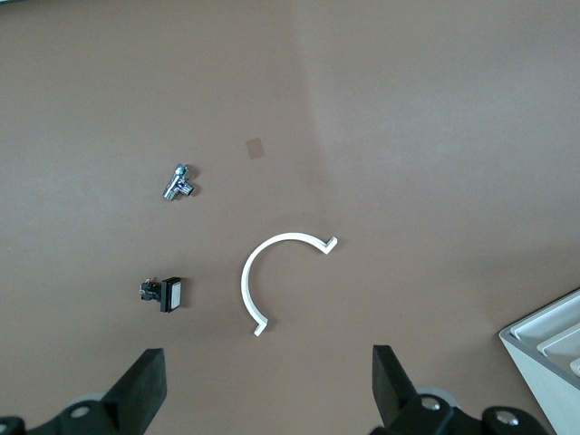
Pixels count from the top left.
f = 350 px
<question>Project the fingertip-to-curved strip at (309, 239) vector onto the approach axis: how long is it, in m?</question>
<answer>0.387 m</answer>
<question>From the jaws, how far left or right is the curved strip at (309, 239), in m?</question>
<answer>0.036 m to the right</answer>
